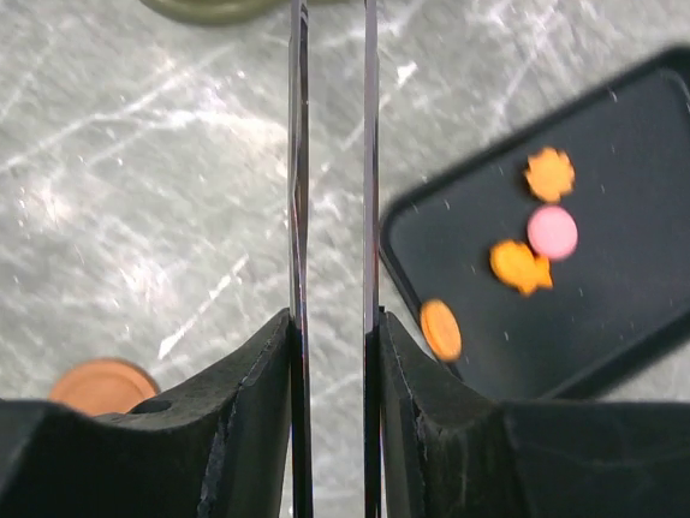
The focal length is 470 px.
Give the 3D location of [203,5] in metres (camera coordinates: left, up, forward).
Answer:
(0.110, 0.198, 0.368)

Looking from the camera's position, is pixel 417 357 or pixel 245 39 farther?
pixel 245 39

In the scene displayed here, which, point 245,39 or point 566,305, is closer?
point 245,39

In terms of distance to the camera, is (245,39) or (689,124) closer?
(245,39)

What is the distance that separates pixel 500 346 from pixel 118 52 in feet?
1.316

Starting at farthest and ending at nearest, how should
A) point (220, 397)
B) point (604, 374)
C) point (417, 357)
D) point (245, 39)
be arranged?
point (604, 374) → point (245, 39) → point (417, 357) → point (220, 397)

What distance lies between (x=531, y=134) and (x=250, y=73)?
24.6 centimetres

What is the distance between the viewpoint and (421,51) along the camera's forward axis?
0.400 metres

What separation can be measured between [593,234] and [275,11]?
336mm

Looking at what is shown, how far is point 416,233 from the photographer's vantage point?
1.327ft

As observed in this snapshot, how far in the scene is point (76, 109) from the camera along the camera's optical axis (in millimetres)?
373

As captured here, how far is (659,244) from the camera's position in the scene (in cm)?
43.0

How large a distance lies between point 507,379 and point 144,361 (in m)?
0.311

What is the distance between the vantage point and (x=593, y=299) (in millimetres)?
424

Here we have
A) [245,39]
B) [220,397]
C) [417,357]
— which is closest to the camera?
[220,397]

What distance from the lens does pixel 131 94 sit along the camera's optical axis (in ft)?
1.237

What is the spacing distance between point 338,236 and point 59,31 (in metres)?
0.270

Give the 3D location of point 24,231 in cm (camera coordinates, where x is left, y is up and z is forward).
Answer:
(25.2, 2.2, 37.3)

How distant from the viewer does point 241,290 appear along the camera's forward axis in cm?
39.2

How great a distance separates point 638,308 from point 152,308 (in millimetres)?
431

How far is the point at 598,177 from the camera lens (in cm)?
42.1

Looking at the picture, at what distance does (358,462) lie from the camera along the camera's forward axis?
0.408 m

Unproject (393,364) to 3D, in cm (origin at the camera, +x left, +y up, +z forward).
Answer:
(-1.0, -2.2, 9.8)
